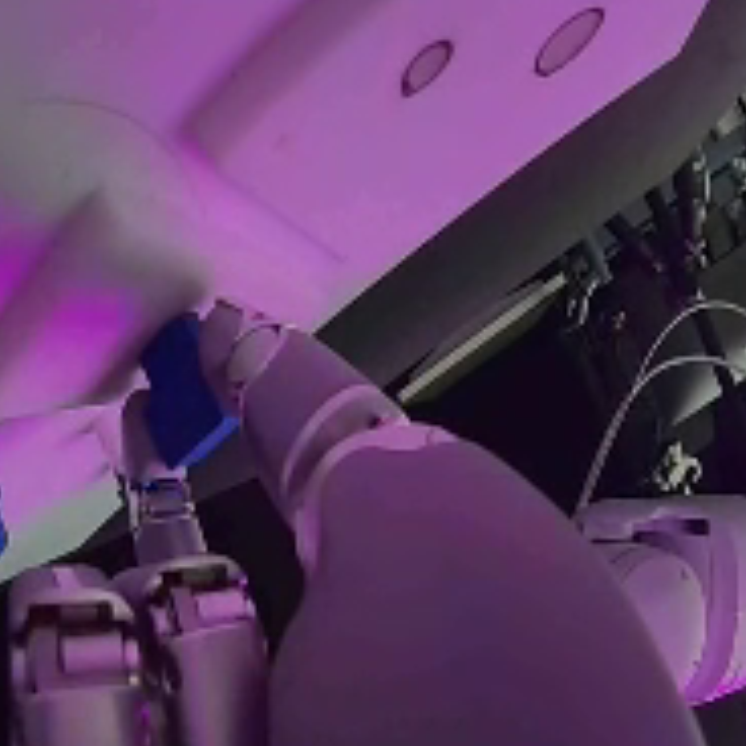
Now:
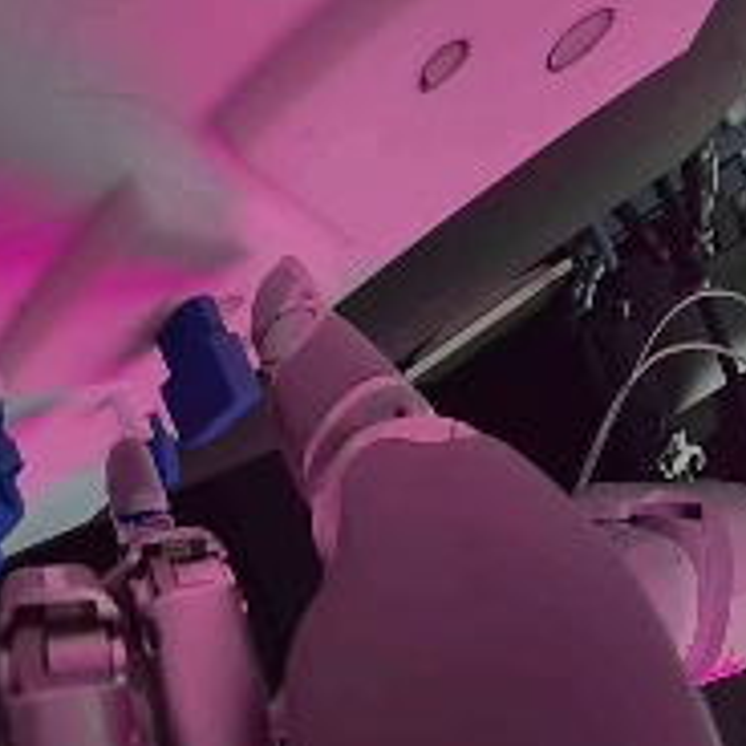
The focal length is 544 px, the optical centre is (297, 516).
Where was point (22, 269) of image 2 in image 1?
out of view
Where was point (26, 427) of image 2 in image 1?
[2, 454]
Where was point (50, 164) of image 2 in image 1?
[13, 177]
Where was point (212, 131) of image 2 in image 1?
[184, 140]
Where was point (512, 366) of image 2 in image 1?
[507, 384]
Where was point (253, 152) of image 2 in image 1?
[228, 161]
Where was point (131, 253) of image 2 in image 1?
[104, 269]
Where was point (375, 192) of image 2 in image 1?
[359, 204]
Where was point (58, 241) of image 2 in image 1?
[27, 259]
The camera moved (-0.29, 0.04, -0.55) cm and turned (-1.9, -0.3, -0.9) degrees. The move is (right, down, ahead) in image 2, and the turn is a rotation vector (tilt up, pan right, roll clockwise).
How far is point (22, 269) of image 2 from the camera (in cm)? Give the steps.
Match in image 1: out of view, so can't triangulate
Depth by eye ≈ 9.1 cm
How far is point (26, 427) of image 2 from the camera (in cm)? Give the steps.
Match in image 1: (2, 454)
Lens distortion: too large to triangulate
Depth by eye ≈ 15.4 cm
